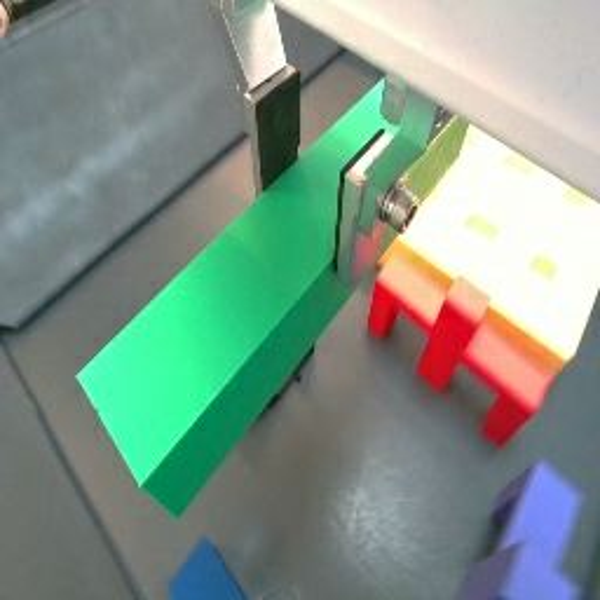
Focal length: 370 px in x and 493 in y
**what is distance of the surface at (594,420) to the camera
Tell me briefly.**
Depth: 351 millimeters.

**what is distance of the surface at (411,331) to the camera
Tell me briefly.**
Depth: 402 millimeters.

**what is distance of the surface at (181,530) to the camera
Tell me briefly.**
Depth: 319 millimeters.

